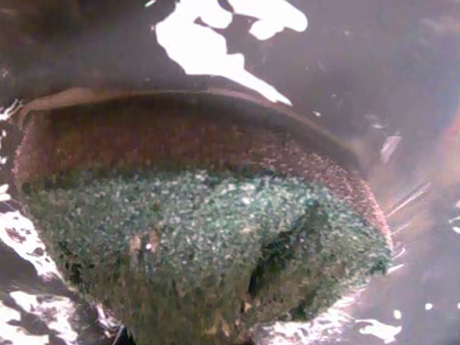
From the fingertips, the distance to the wet foamy sponge at 209,226 comes to 38 mm.
